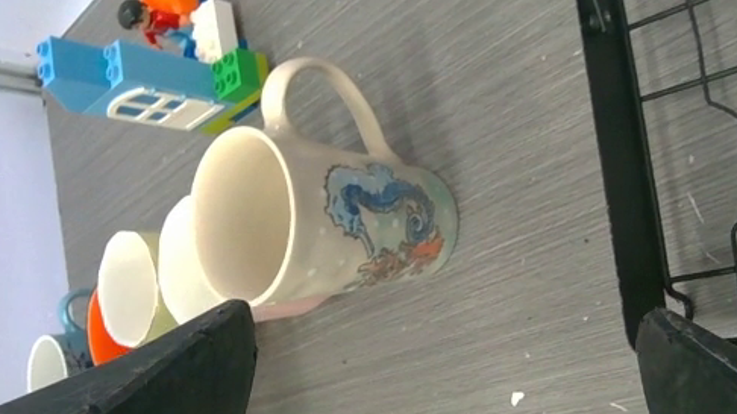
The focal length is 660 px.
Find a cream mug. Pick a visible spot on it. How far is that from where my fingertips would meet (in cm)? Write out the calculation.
Where the fingertips would meet: at (444, 321), depth ≈ 14.9 cm
Cream mug: at (325, 219), depth ≈ 32.2 cm
Ahead = object depth − fingertip depth = 32.2 − 14.9 = 17.3 cm
Right of the fingertips ≈ -6.2 cm
Down from the fingertips ≈ -2.9 cm
Straight-line distance = √(ahead² + right² + down²) = √(17.3² + (-6.2)² + (-2.9)²) = 18.6 cm
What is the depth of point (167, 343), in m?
0.113
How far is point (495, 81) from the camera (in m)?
0.405
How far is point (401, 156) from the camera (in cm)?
45.2
